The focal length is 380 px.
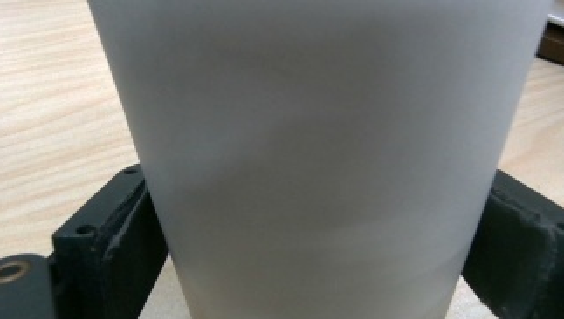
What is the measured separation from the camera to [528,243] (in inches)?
2.60

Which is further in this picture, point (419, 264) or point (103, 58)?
point (103, 58)

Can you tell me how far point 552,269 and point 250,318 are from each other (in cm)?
5.2

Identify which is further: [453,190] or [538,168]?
[538,168]

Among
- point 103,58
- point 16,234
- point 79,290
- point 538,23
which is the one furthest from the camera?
point 103,58

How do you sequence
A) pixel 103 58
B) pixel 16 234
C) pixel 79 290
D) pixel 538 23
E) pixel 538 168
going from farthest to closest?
pixel 103 58 → pixel 538 168 → pixel 16 234 → pixel 79 290 → pixel 538 23

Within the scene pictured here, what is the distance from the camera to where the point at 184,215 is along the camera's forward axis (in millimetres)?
62

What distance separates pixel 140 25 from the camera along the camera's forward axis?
44mm

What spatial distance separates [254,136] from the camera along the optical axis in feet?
0.153

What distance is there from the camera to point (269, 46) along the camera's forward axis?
0.127 ft

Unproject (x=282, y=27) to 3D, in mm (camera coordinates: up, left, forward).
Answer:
(13, 0, 37)

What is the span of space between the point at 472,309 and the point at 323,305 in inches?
3.25

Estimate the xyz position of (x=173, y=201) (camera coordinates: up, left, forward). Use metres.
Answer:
(-0.007, 0.018, 0.062)

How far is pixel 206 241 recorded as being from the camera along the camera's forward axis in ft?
0.206

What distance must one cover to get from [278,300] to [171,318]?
0.072 m

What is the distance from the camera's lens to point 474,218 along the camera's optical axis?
2.58 inches

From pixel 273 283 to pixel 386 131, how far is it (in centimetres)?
3.3

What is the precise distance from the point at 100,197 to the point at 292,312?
4.6cm

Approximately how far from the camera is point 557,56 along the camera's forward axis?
0.718ft

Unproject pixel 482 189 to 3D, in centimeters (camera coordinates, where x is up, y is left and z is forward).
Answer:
(-0.5, -3.3, 6.2)

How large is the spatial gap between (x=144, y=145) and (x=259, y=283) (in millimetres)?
30

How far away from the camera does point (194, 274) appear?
0.072m
